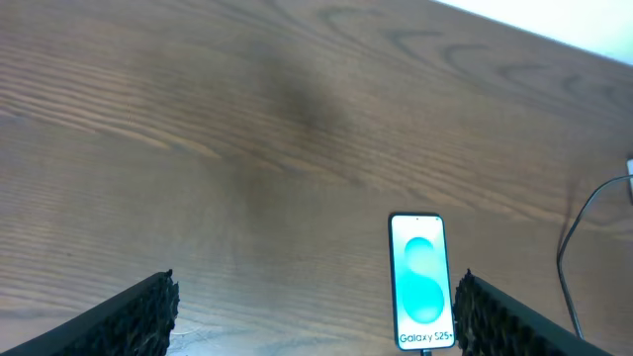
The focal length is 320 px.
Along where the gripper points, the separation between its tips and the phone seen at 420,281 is 9 in.
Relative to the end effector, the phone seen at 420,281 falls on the right.
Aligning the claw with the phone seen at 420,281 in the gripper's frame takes 5 in right and 8 in down.
